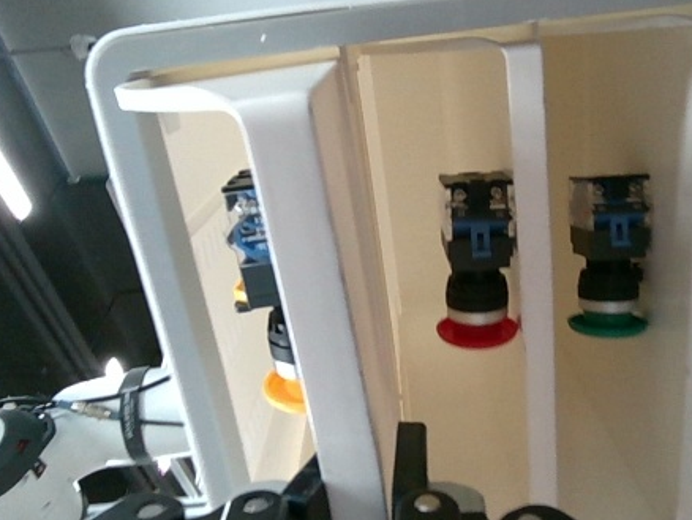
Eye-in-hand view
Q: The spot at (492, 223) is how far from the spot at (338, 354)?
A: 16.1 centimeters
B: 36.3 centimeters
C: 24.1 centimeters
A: A
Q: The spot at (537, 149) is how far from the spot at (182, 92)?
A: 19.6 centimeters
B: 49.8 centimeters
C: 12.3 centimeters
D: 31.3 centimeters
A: C
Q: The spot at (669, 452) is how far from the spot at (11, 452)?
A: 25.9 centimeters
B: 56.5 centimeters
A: B
